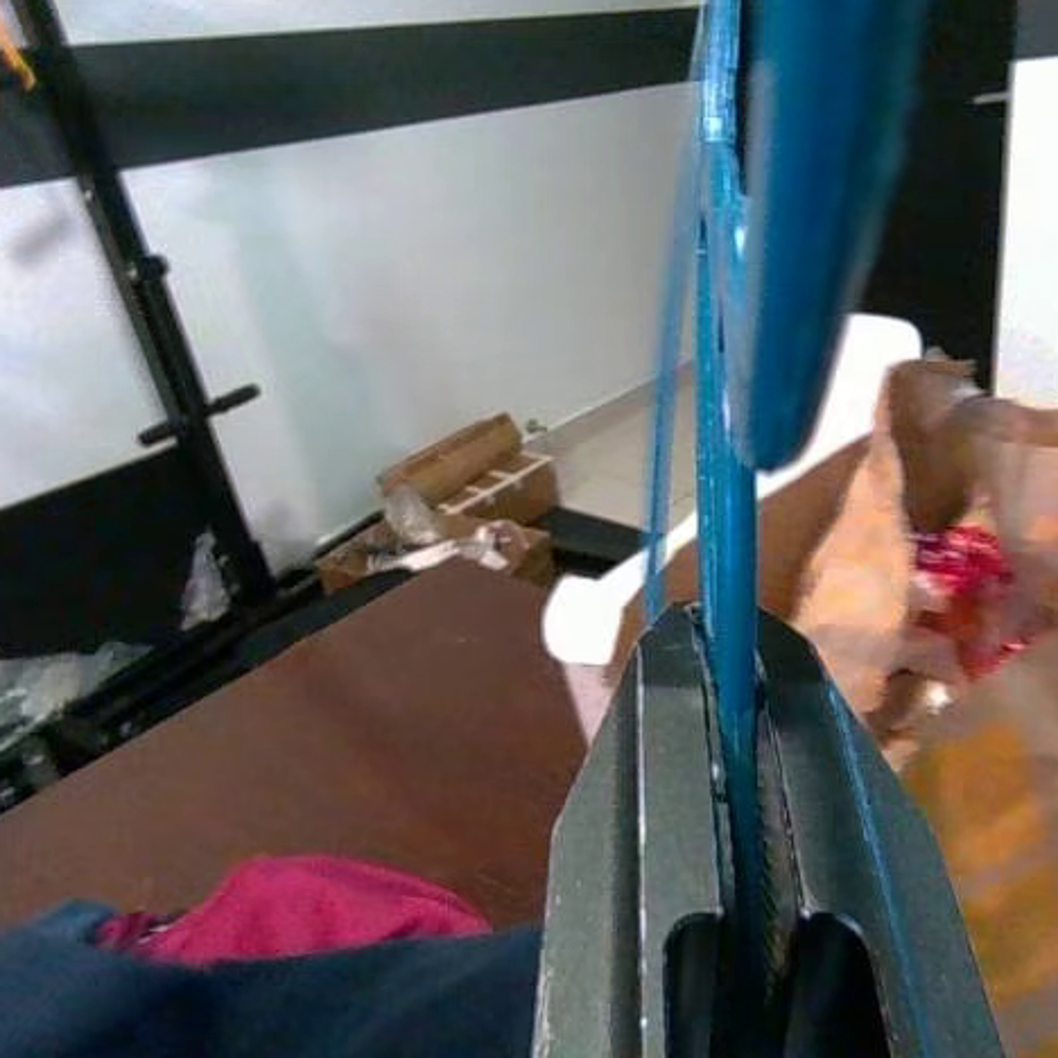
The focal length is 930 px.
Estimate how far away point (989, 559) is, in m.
0.284
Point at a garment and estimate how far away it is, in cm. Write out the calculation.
Location: (292, 905)
Edge pixels: (105, 924), (445, 889)
Span in the image = sqrt((445 - 105)^2 + (924 - 889)^2) = 342 px
Actual span: about 16.6 cm
Distance from the camera = focal length * actual span / span in the image = 930 * 16.6 / 342 = 45.1 cm
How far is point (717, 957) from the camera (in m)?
0.066
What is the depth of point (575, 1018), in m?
0.063
